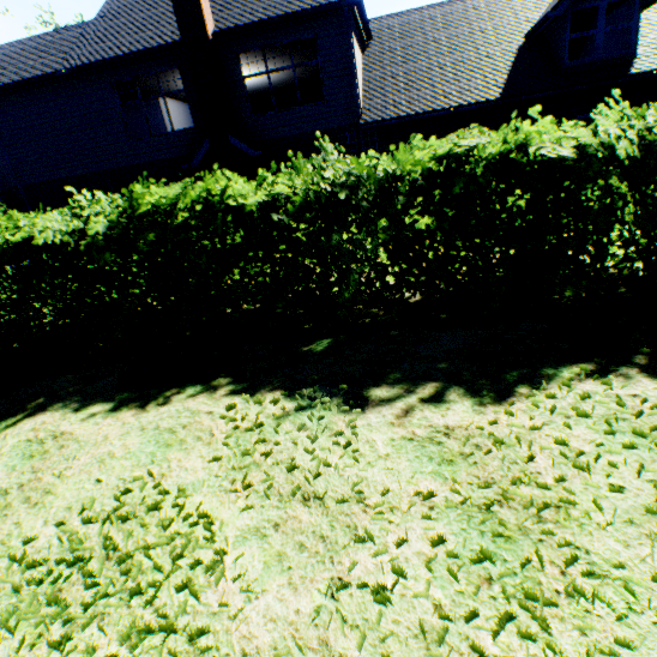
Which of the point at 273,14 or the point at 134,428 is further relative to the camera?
the point at 273,14

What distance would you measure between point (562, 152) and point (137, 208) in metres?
5.41

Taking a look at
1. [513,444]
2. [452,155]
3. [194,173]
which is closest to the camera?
[513,444]

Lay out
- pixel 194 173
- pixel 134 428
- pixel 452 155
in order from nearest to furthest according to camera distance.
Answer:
1. pixel 134 428
2. pixel 452 155
3. pixel 194 173

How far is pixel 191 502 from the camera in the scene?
311cm

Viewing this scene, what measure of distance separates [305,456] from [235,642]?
1392 millimetres

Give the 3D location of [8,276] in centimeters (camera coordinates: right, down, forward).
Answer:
(-503, -83, 625)

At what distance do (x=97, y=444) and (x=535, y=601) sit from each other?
154 inches

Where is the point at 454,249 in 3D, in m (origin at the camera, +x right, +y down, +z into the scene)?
(1.75, -1.08, 5.20)

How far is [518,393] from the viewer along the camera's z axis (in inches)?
139

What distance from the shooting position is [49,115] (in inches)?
599

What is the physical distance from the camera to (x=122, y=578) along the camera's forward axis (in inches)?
102

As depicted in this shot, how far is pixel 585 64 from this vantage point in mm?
11584

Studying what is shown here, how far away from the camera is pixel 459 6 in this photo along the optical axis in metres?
15.0

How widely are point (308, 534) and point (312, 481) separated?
1.52 ft

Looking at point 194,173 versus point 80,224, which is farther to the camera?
point 194,173

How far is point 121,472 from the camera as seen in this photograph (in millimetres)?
3457

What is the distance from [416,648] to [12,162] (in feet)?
70.2

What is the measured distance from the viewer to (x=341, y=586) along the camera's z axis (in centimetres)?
238

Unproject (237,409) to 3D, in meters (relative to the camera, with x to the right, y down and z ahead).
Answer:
(-0.95, 0.85, 4.12)

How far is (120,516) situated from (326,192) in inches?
161

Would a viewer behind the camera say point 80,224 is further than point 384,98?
No

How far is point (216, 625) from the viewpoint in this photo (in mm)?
2326
